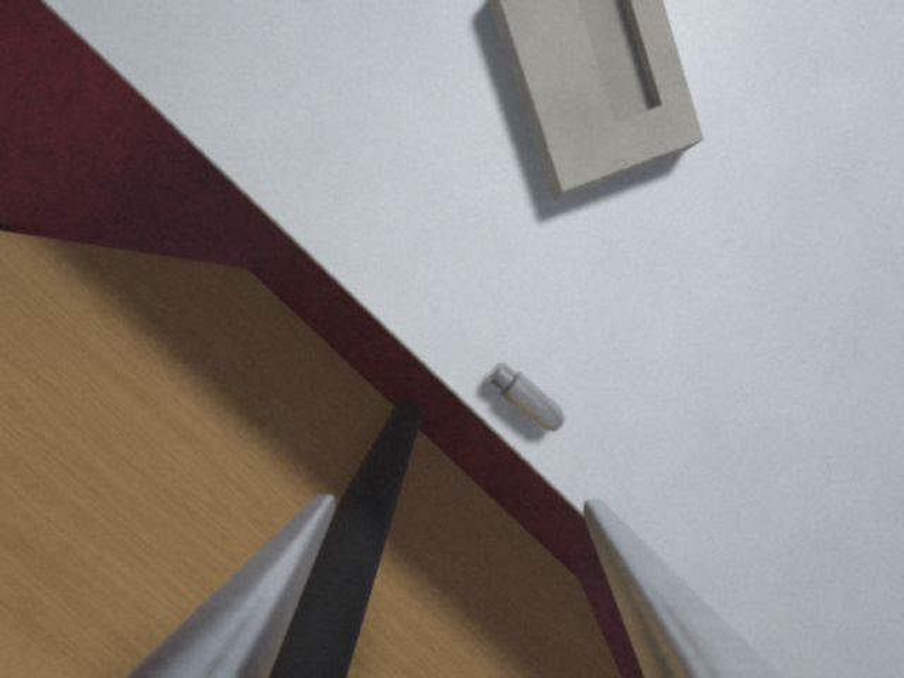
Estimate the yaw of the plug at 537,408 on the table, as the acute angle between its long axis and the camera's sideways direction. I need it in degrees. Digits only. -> 40
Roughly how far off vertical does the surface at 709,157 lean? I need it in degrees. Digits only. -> 90
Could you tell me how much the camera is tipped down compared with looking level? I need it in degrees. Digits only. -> 85
